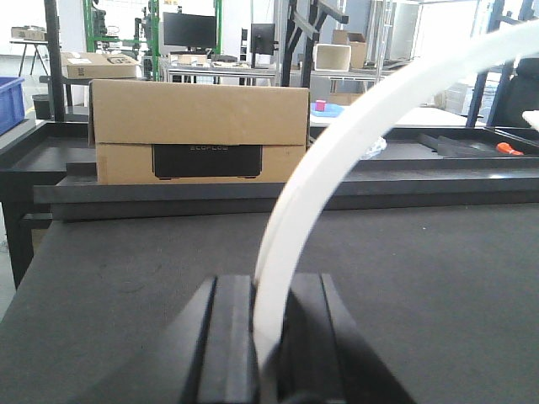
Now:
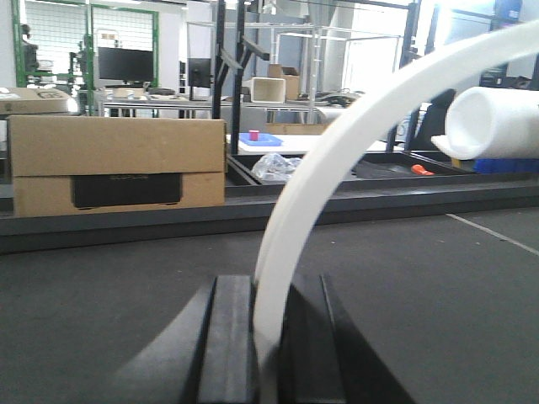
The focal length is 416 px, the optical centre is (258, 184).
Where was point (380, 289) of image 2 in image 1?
[485, 284]
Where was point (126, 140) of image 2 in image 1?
[208, 109]
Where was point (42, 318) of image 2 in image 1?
[129, 291]
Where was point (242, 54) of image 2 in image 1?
[315, 17]
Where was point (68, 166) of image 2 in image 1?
[148, 133]
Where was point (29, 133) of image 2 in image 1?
[113, 98]
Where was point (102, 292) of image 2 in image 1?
[185, 267]
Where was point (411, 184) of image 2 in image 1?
[503, 165]
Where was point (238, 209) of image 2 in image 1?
hidden
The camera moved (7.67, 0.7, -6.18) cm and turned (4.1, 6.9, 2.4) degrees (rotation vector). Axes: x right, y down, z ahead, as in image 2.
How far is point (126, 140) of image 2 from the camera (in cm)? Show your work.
Same point in image 1: (208, 109)
Lens distortion: small
Without the rotation = (208, 109) rotated by (-4.1, -6.9, -2.4) degrees = (154, 141)
Parallax in x = 154 - 126 = 28 px
Pixels from centre = 154 - 258 = -104 px
Depth = (focal length · move right - pixels from centre · move ahead) / parallax = (416 · 7.67 - (-104) · (-6.18)) / 28 = (3190.72 - 642.72) / 28 = 2548 / 28 = 91.0 cm
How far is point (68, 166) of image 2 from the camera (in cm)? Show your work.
Same point in image 1: (148, 133)
Lens distortion: small
Without the rotation = (148, 133) rotated by (-4.1, -6.9, -2.4) degrees = (92, 167)
Parallax in x = 92 - 68 = 24 px
Pixels from centre = 92 - 258 = -166 px
Depth = (focal length · move right - pixels from centre · move ahead) / parallax = (416 · 7.67 - (-166) · (-6.18)) / 24 = (3190.72 - 1025.88) / 24 = 2164.84 / 24 = 90.2 cm
